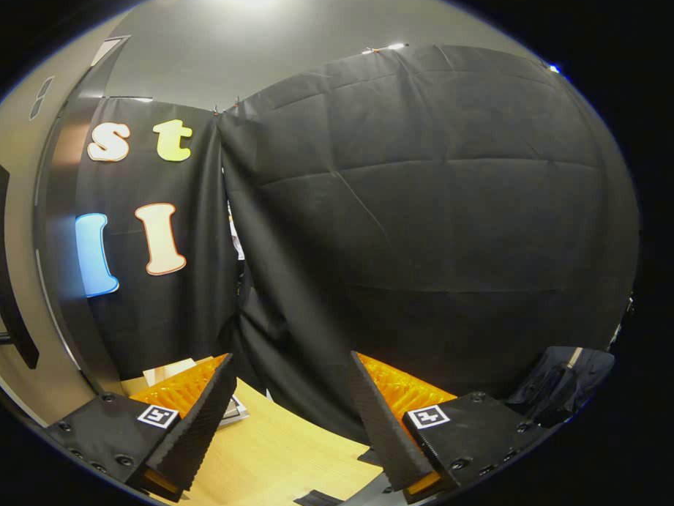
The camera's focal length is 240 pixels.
Query: At what distance from the camera does pixel (394, 146) appear? A rough figure will do. Spell it out.
Result: Twenty-two inches.
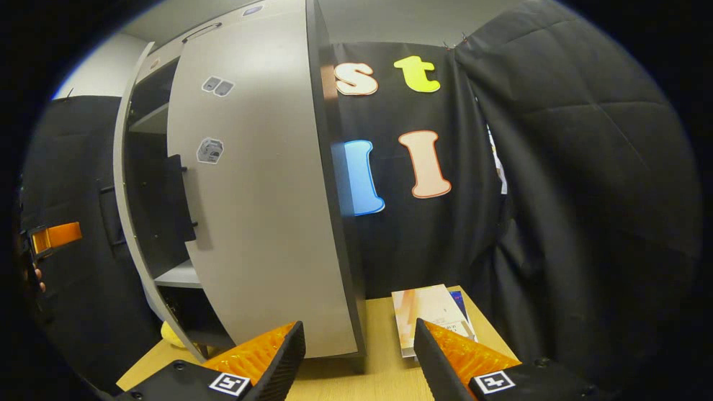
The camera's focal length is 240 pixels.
Query: At what distance from the camera does the cabinet seen at (329, 179) appear? A rough figure will do. Spell it out.
Result: Twelve inches.
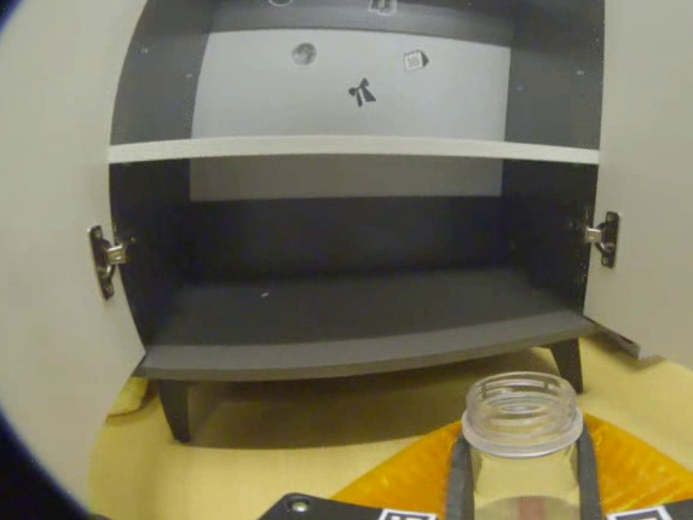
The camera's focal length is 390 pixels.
Query: At what distance from the camera does pixel (593, 240) appear? A rough figure will do. Spell it out.
Result: Thirteen inches.
